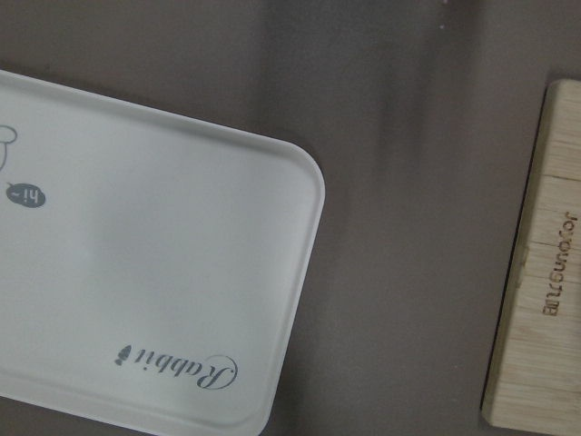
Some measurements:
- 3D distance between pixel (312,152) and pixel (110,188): 14.5 cm
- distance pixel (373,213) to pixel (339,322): 8.1 cm
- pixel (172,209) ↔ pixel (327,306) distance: 13.0 cm
